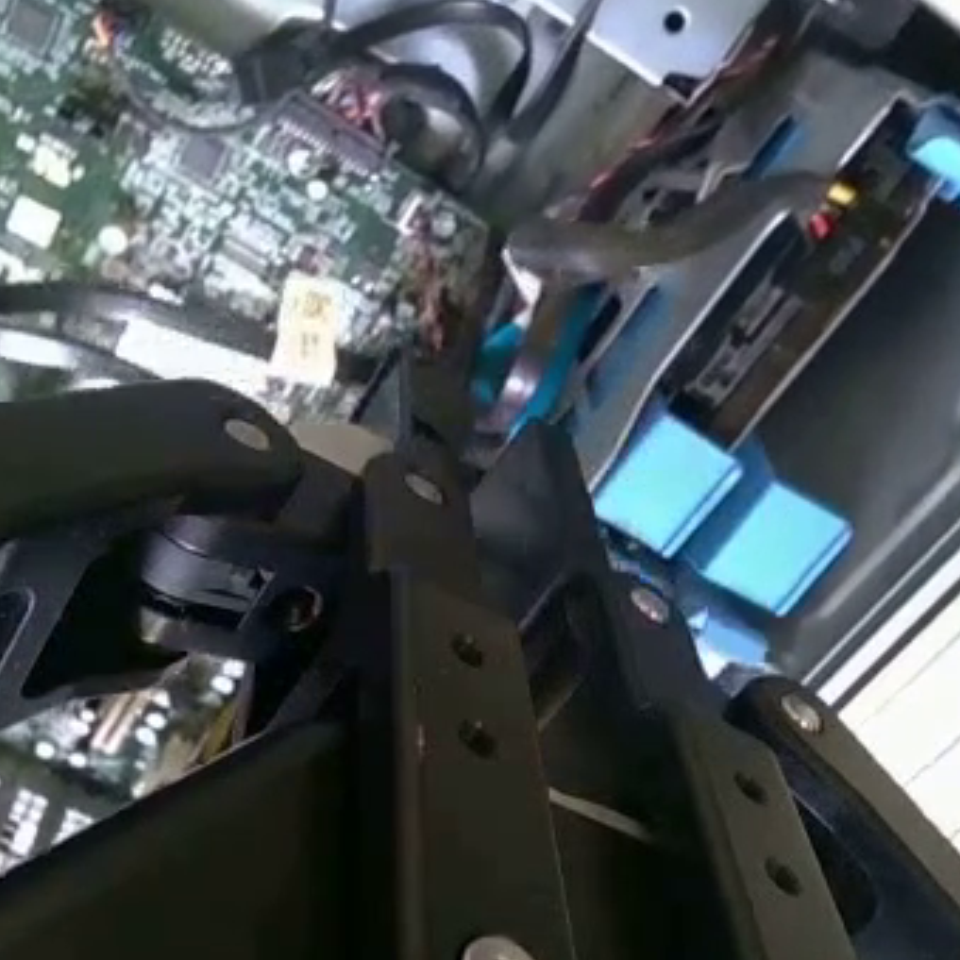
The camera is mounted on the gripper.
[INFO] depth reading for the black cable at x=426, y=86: 316mm
